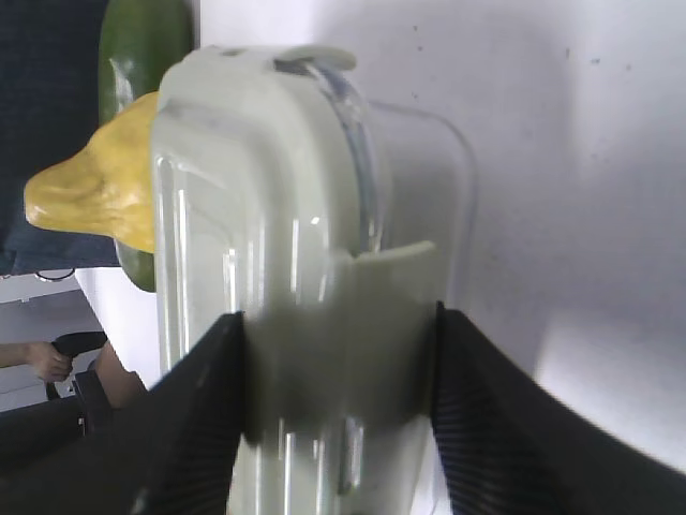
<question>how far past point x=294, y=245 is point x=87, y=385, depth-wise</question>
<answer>About 25.2 inches.</answer>
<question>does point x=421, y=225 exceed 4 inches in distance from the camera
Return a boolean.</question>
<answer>True</answer>
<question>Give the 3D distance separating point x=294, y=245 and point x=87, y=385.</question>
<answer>About 29.8 inches.</answer>
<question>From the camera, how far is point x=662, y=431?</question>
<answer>About 4.2 inches.</answer>
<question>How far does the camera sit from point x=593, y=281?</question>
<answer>About 4.5 inches.</answer>
